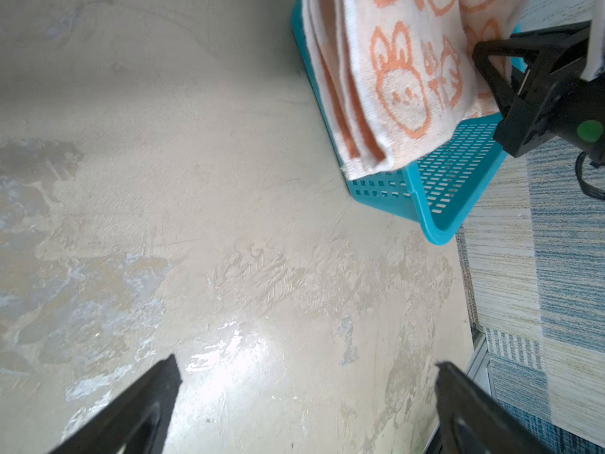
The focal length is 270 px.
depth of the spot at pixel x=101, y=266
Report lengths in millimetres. 175 mm
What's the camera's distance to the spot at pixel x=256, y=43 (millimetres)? 238 mm
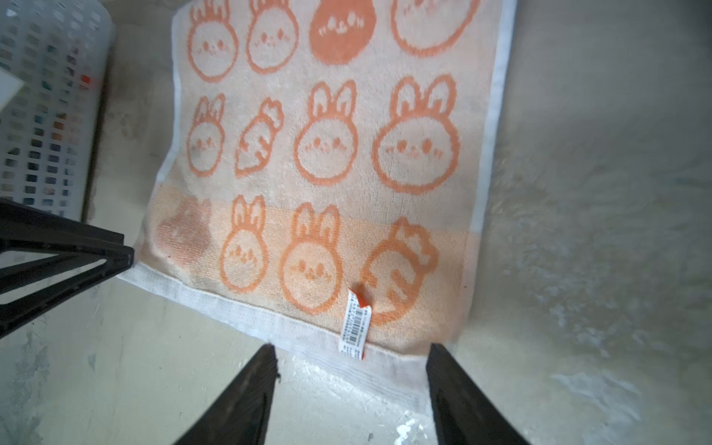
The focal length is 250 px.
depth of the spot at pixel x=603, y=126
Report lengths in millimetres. 119 mm
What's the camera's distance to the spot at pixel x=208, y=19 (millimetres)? 229 mm
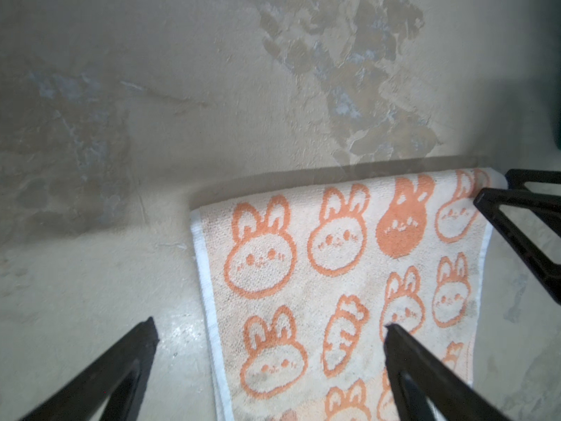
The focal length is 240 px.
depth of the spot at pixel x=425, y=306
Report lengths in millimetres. 229 mm
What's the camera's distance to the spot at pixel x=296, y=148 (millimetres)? 159 mm
